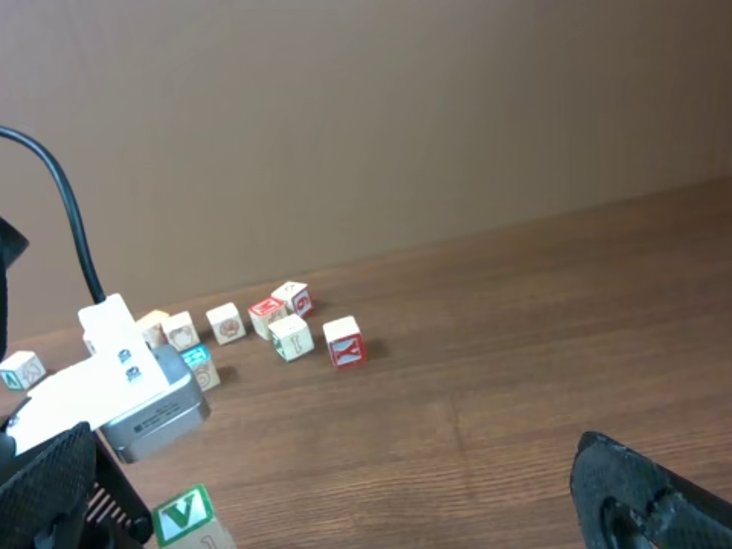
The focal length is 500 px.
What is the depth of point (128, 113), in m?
0.559
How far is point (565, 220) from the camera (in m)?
0.603
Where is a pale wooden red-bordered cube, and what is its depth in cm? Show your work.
Pixel: (343, 336)
Opposite edges: (338, 321), (351, 364)
Apparent size = √((351 - 338)² + (364 - 321)²) = 45 px
Real size ≈ 4.0 cm
Distance from the camera = focal length × real size / apparent size = 500 × 4.0 / 45 = 44.4 cm
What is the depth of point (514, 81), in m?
0.559
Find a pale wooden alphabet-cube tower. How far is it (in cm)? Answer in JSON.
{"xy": [269, 311], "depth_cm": 50.4}
